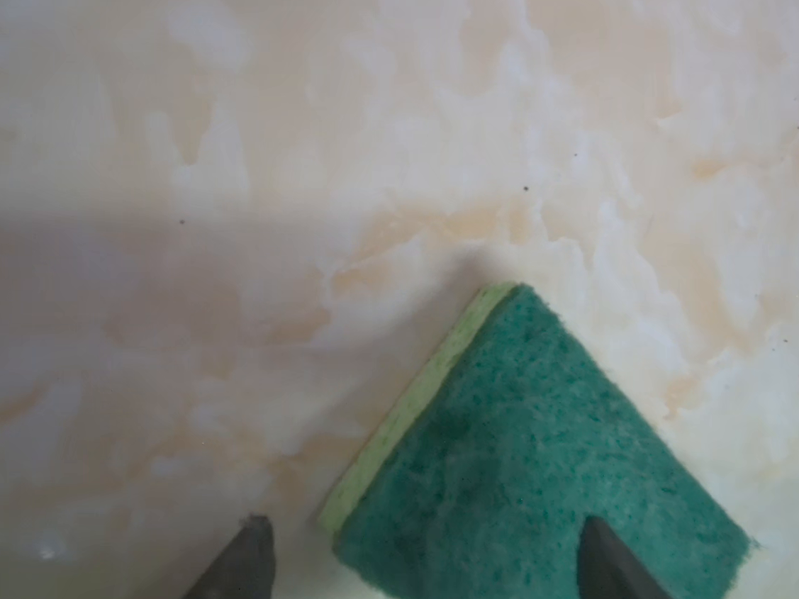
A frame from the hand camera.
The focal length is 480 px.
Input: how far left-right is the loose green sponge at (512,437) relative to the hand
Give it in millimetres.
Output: 23 millimetres right
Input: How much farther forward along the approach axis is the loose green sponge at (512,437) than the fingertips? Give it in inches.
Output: 1 inch
